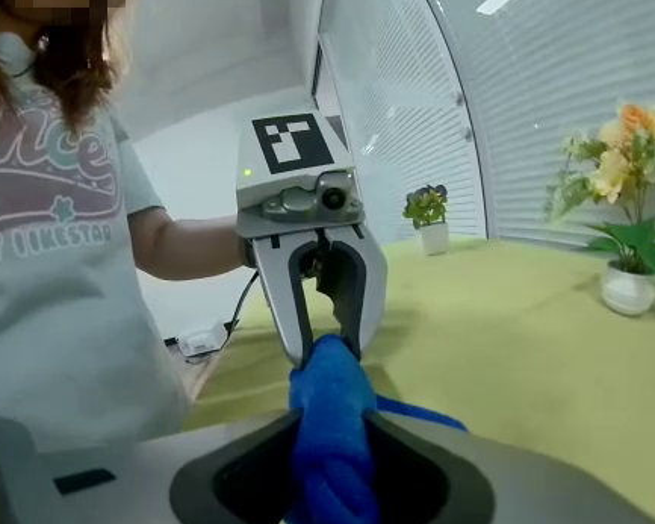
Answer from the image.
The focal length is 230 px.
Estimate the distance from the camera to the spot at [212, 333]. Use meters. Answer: 2.075 metres
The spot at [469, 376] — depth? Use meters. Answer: 0.133 metres
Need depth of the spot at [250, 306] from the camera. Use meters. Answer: 0.438 metres
